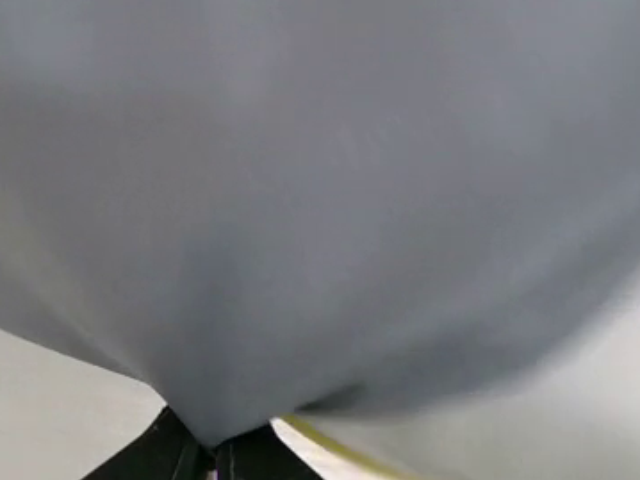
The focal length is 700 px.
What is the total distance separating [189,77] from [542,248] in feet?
0.361

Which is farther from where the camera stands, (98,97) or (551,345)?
(551,345)

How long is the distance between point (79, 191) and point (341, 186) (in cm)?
6.7

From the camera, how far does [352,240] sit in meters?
0.183

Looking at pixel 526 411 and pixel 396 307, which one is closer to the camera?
pixel 396 307

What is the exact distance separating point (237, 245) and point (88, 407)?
88mm

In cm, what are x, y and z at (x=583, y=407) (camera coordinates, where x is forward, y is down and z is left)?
(24.8, 5.9, -9.1)

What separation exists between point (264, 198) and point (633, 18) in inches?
4.64

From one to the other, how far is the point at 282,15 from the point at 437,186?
60 mm

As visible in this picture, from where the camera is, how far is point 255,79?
18.2 centimetres

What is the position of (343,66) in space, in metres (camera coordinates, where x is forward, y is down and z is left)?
(0.189, -0.044, -0.005)

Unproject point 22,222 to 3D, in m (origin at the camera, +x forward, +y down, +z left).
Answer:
(0.178, -0.005, 0.079)

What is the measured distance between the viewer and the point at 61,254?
17.5 cm

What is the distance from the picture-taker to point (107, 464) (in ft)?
0.302

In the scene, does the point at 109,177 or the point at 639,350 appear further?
the point at 639,350

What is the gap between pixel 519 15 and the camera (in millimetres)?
201

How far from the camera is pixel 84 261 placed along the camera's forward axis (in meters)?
0.173

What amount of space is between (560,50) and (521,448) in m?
0.133

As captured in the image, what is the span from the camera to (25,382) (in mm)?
211

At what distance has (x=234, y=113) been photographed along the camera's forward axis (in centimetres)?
18.1

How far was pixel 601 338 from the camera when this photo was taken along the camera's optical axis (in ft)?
0.809
